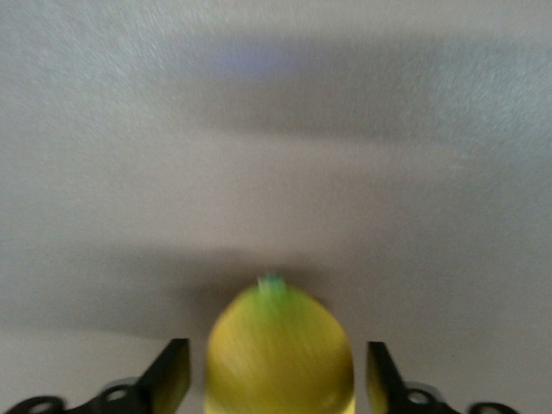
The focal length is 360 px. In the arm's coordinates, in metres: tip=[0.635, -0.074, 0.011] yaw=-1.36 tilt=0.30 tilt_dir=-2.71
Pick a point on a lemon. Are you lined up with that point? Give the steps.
Lemon: at (281, 379)
Where the gripper would land: (278, 342)
Error right in the picture ≈ 0.002 m
Error up in the picture ≈ 0.029 m (as if seen from straight overhead; perspective puts the point's pixel below the landing spot)
Picture right, in the arm's axes = (cos(yaw), sin(yaw)) = (cos(-1.36), sin(-1.36)) = (0.209, -0.978)
Picture up, in the arm's axes = (-sin(yaw), cos(yaw)) = (0.978, 0.209)
Move = error right · picture right + error up · picture up = 0.002 · (0.209, -0.978) + 0.029 · (0.978, 0.209) = (0.029, 0.004) m
Goal = tip + move = (0.635, -0.074) + (0.029, 0.004) = (0.664, -0.070) m
Distance to move = √(0.029² + 0.004²) = 0.029 m
Lined up (within 0.02 m)? 0.029 ≥ 0.02, so no
